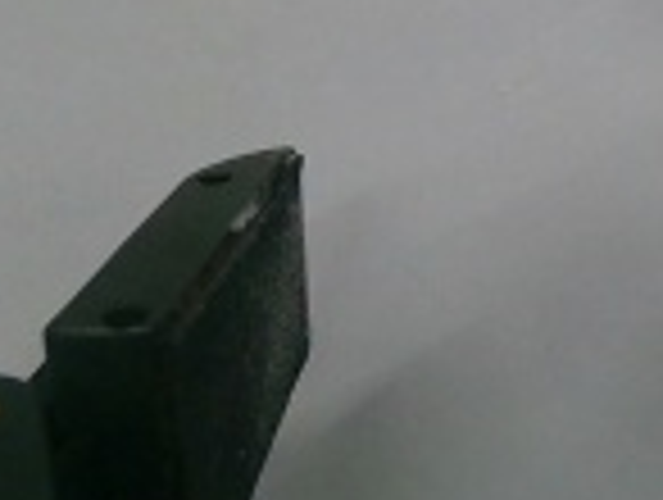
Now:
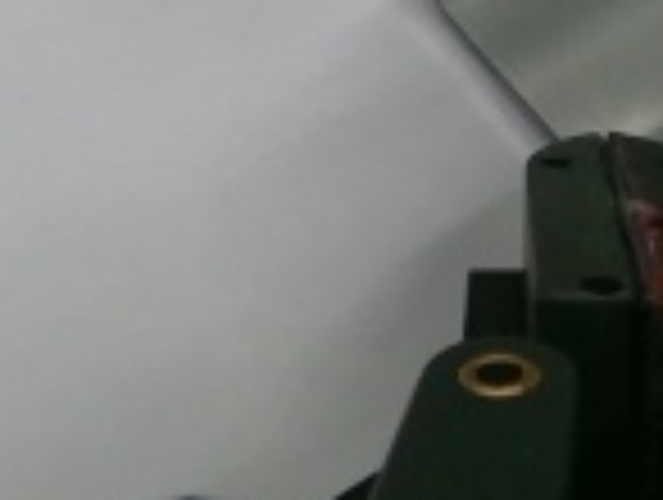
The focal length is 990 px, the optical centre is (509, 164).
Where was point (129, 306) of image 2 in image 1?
out of view
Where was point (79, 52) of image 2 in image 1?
out of view
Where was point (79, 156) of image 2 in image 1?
out of view
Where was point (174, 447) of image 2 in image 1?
out of view
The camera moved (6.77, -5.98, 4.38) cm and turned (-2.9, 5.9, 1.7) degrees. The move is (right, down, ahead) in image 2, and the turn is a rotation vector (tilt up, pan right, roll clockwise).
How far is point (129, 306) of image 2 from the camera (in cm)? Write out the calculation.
Match in image 1: out of view, so can't triangulate
Depth by eye ≈ 11.5 cm
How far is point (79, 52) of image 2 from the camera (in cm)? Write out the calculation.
Match in image 1: out of view, so can't triangulate
Depth by eye ≈ 13.4 cm
